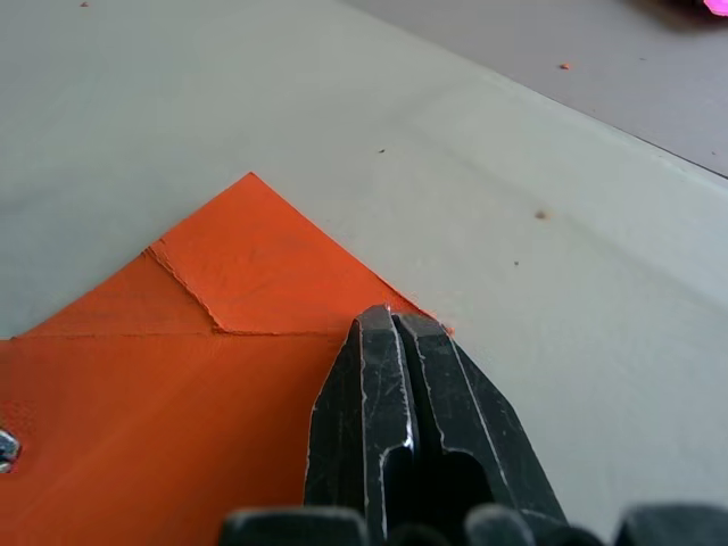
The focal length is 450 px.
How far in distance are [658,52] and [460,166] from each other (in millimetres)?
108

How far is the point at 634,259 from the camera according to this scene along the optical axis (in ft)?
0.379

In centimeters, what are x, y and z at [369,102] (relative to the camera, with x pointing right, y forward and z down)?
(0.2, 15.1, -5.7)

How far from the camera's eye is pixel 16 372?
0.328ft

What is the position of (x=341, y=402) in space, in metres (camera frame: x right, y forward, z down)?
(-0.003, 0.067, 0.020)

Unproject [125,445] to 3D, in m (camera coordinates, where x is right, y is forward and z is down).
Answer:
(-0.049, 0.091, 0.036)

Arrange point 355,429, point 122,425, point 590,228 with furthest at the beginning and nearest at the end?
point 590,228 → point 122,425 → point 355,429

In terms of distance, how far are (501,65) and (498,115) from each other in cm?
3.1

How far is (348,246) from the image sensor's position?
11.9cm

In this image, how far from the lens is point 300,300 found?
0.370ft

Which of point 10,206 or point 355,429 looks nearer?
point 355,429

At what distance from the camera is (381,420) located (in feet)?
0.202

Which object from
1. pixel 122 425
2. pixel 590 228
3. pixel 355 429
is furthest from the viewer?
pixel 590 228

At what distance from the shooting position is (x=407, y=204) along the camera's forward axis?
128 mm

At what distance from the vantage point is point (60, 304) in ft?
0.364

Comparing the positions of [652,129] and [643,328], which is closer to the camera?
[643,328]

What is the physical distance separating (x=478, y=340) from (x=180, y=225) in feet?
0.286

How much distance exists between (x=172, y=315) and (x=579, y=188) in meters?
0.118

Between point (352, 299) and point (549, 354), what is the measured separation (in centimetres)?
4.9

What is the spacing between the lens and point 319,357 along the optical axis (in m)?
0.104

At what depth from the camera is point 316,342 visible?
4.18 inches

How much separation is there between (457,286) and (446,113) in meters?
0.067

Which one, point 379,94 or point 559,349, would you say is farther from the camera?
point 379,94
